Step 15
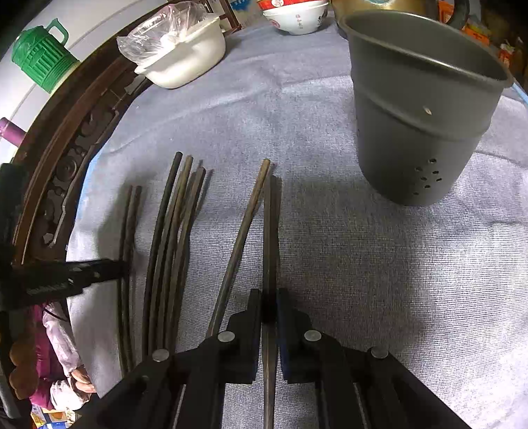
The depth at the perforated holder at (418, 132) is 7 cm.
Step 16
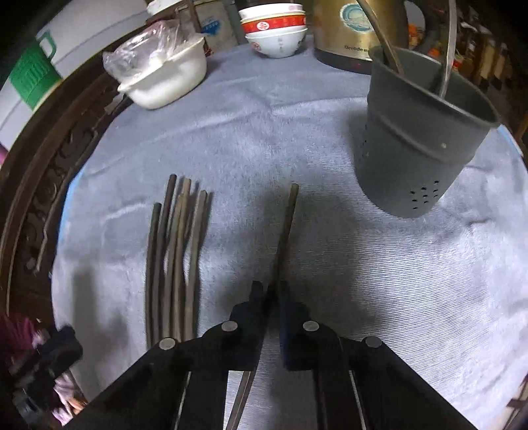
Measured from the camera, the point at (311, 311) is 12 cm away.
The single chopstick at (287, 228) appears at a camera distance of 14 cm.
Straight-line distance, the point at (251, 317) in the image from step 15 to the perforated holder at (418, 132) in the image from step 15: 11 cm.
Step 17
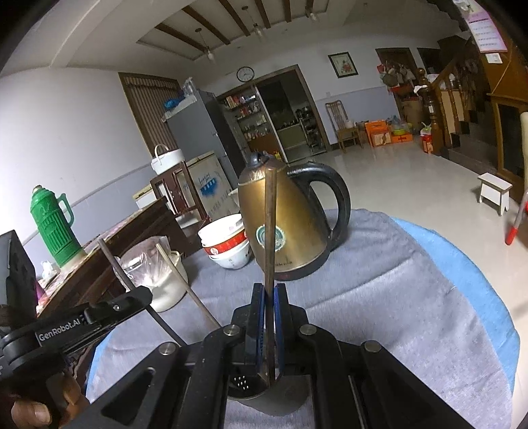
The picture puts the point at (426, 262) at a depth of 26 cm.
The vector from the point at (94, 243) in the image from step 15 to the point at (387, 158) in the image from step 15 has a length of 34 cm.
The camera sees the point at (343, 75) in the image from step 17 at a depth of 345 cm.
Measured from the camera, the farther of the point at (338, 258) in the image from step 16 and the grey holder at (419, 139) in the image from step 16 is the point at (338, 258) in the image from step 16.
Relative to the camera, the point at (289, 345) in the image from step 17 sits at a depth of 7 cm.
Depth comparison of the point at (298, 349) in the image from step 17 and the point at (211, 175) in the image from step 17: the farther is the point at (211, 175) in the image from step 17.
